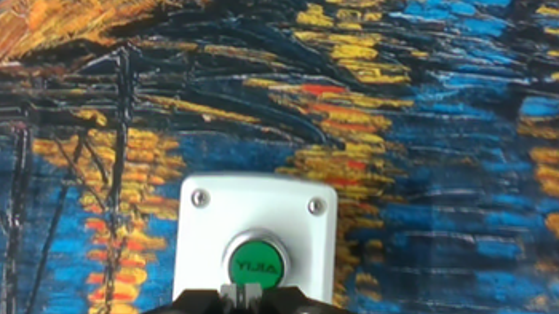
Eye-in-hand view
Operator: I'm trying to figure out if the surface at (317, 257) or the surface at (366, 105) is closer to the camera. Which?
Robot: Should be the surface at (317, 257).
